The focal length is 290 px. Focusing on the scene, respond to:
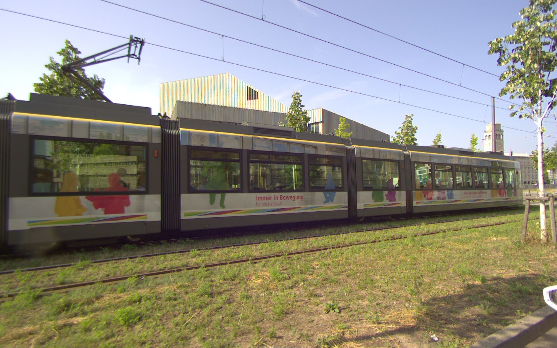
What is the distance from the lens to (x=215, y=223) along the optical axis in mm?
8206

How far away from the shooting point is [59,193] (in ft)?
20.8

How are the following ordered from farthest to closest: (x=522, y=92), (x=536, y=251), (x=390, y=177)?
(x=390, y=177) → (x=522, y=92) → (x=536, y=251)

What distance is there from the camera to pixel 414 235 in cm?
820

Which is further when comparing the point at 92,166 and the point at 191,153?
the point at 191,153

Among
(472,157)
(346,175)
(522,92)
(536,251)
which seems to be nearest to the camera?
(536,251)

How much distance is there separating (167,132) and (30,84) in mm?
6000

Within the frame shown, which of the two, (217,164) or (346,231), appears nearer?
(217,164)

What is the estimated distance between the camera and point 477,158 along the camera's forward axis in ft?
52.4

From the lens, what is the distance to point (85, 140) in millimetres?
6633

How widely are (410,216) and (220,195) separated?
29.2ft

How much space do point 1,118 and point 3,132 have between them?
283 millimetres

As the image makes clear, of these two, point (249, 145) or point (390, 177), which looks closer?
point (249, 145)

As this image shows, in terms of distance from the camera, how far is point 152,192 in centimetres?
731

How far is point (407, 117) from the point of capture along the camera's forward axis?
20.5 m

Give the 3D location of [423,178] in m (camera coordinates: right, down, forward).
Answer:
(6.67, 0.12, 13.32)

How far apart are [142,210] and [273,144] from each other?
4.28 meters

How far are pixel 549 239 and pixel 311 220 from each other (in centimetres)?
722

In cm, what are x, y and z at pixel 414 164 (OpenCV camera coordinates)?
(611, -49, 1300)

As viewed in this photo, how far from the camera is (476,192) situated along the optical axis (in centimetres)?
1568

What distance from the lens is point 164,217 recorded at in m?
7.46

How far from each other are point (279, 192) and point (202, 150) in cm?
278

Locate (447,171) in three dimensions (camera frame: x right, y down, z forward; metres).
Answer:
(8.38, -0.23, 14.38)
